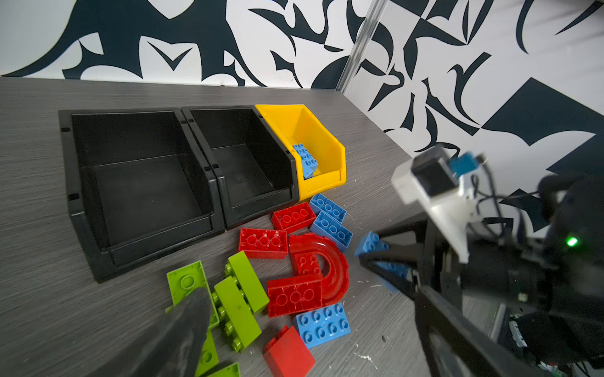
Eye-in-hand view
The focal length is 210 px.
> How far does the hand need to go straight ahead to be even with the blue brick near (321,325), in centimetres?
8.9 centimetres.
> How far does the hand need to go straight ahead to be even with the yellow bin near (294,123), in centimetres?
40.9 centimetres.
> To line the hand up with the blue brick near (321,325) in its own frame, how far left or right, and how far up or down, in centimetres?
Right: 1.7 centimetres, down: 16.7 centimetres.
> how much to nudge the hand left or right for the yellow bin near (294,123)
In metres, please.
Left: 0.026 metres.
